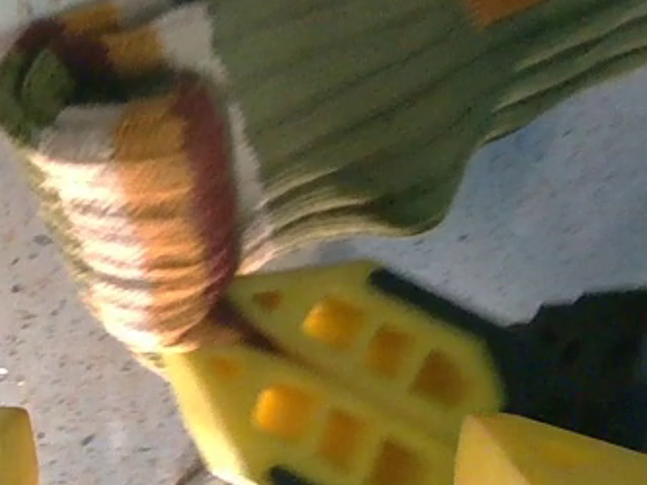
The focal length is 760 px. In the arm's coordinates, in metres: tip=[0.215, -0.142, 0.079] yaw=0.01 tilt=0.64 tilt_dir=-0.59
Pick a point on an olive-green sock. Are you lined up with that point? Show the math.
Olive-green sock: pixel (353, 74)
Where the gripper would land if lowered straight down: (111, 235)
Gap right in the picture ≈ 0.061 m
Gap up in the picture ≈ -0.007 m, after correcting for the viewing angle (in raw pixels, the point is above the landing spot)
Picture right, in the arm's axes = (cos(yaw), sin(yaw)) = (cos(0.01), sin(0.01)) = (1.000, 0.010)
Picture up, in the arm's axes = (-sin(yaw), cos(yaw)) = (-0.010, 1.000)
Move = gap right · picture right + gap up · picture up = 0.061 · (1.000, 0.010) + (-0.007) · (-0.010, 1.000) = (0.061, -0.006) m
Goal = tip + move = (0.215, -0.142) + (0.061, -0.006) = (0.276, -0.148) m
Distance to move = √(0.061² + (-0.006)²) = 0.061 m
Lined up (within 0.02 m)? 0.061 ≥ 0.02, so no
